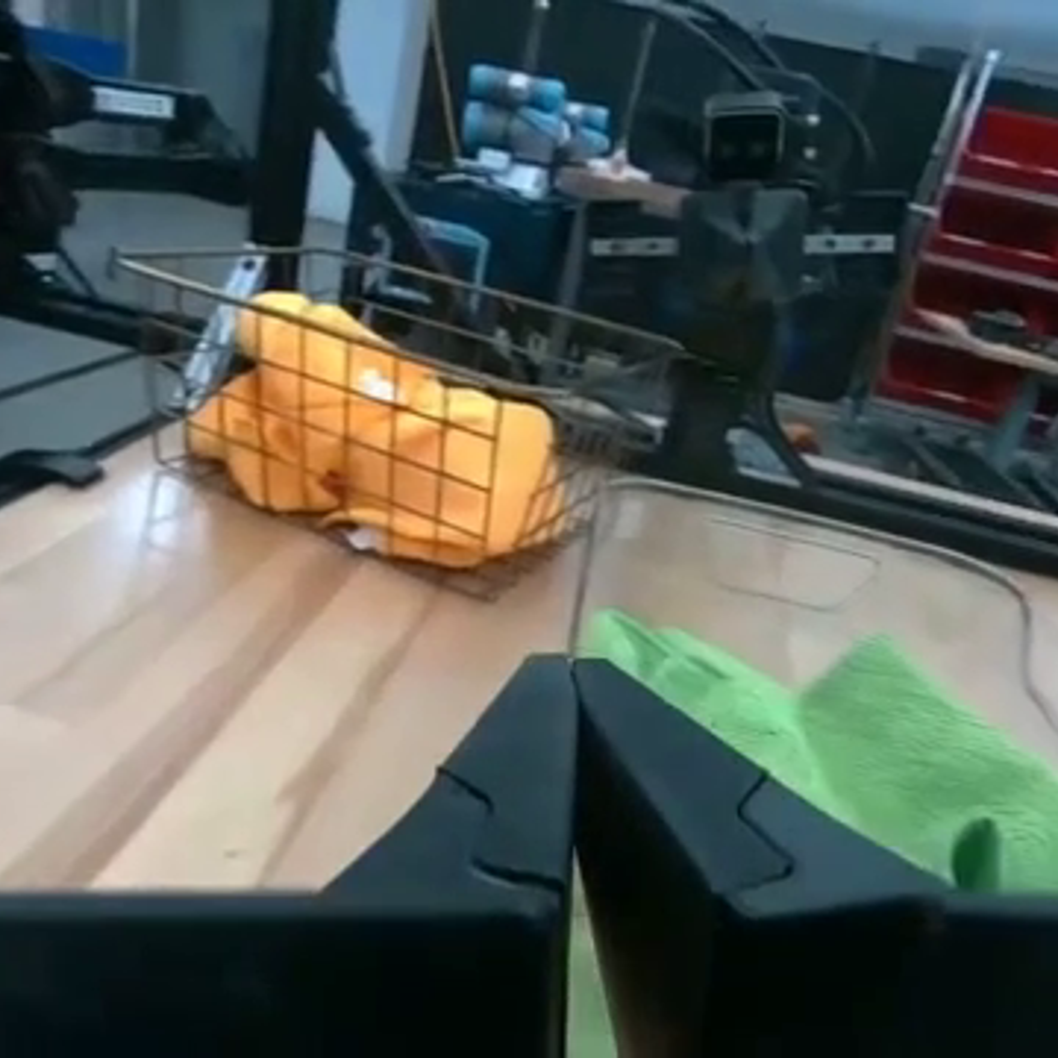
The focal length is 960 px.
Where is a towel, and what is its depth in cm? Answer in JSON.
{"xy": [354, 442], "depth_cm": 51.8}
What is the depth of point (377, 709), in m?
0.393
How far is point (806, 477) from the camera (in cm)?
73.3
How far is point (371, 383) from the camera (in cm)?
52.7
